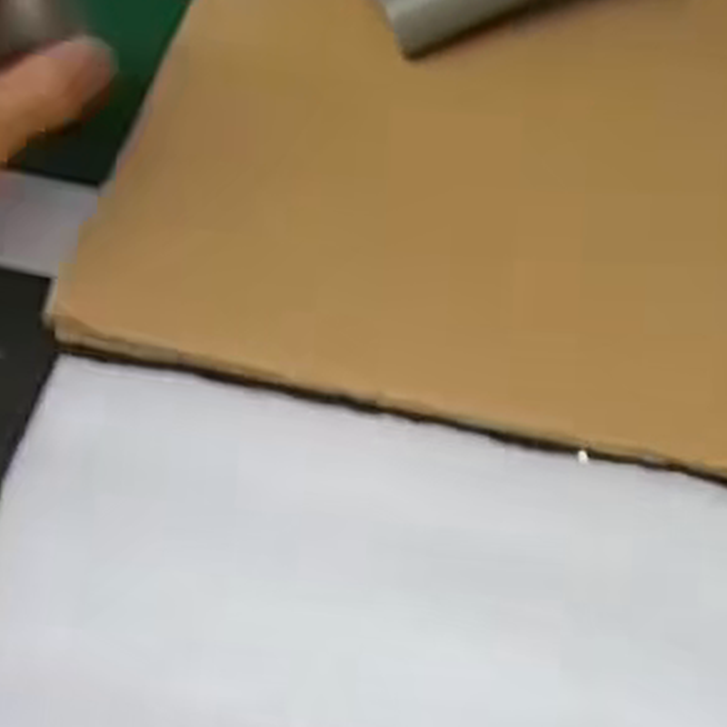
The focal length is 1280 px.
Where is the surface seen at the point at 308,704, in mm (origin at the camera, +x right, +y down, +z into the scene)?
(-15, 90, 333)

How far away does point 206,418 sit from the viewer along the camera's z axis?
14.87 inches

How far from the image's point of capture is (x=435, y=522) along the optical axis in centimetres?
35.4

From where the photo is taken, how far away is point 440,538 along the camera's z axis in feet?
1.15

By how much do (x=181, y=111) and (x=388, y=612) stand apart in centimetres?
19.3

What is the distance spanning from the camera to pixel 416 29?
432 mm

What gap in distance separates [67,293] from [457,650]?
0.17 metres

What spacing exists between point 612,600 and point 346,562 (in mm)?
74

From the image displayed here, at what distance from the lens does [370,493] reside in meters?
0.36

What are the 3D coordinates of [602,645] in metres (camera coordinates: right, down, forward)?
(0.062, 0.074, 0.327)

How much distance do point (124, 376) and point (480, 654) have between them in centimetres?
13.6

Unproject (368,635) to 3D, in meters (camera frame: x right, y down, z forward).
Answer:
(0.001, 0.073, 0.341)

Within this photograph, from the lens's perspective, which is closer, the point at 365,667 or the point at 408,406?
the point at 365,667

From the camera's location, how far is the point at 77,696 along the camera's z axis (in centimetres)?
33.8

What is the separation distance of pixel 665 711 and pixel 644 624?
24 mm

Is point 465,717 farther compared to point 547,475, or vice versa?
point 547,475

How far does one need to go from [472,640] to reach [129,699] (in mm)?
92

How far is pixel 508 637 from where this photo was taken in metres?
0.33

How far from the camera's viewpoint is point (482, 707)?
0.32 metres

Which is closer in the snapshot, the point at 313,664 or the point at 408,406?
the point at 313,664

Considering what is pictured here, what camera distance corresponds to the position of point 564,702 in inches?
12.63
